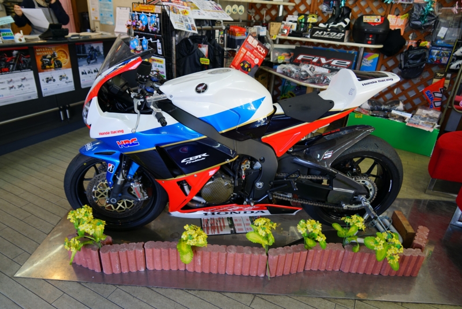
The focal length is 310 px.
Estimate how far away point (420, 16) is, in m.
3.20
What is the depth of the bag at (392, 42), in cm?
350.6
